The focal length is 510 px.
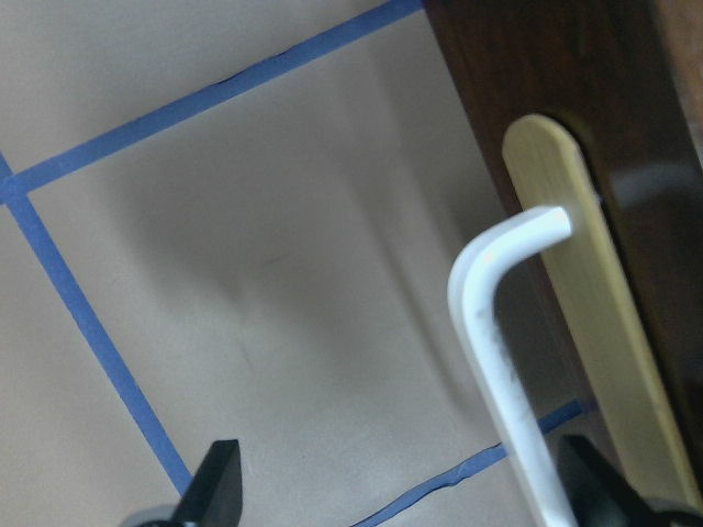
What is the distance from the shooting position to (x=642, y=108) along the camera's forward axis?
9.4 centimetres

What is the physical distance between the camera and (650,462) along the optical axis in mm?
142

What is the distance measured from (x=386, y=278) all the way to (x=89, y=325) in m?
0.151

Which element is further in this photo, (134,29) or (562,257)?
(134,29)

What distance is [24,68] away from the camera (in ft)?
0.772

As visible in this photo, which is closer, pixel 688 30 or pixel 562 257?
pixel 688 30

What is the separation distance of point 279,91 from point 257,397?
0.158 meters

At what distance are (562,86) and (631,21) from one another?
0.025 meters

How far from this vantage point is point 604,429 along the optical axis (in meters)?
0.166

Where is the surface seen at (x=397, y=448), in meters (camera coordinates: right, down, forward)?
(0.024, 0.102, 0.284)

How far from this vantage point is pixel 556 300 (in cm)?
15.8

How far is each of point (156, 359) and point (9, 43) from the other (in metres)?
0.163

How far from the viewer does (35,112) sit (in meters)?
0.238

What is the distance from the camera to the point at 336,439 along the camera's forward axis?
0.278 m

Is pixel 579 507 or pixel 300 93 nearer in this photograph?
pixel 579 507

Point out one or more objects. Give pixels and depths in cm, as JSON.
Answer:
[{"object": "metal handle", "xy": [494, 331], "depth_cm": 12.1}]

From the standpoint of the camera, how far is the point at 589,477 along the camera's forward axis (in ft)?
0.401

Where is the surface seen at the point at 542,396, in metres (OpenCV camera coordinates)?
(0.109, 0.076, 0.295)
